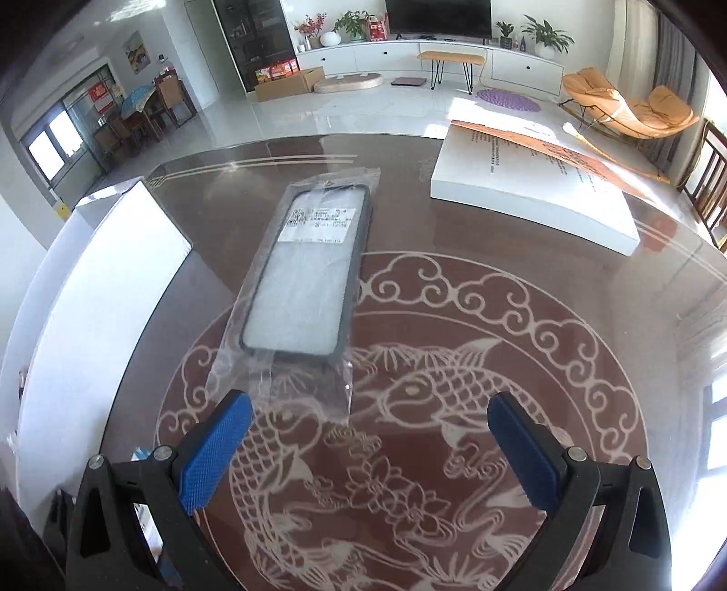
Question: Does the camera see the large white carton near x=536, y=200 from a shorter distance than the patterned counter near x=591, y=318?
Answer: no

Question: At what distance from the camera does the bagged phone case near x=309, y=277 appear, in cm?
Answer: 20.8cm

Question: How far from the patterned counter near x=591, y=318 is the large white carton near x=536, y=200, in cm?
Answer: 10.7cm

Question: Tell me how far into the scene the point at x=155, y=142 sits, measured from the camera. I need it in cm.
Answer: 260.6cm

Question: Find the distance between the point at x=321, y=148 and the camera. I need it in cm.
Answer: 31.9cm

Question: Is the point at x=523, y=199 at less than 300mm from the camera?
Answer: yes

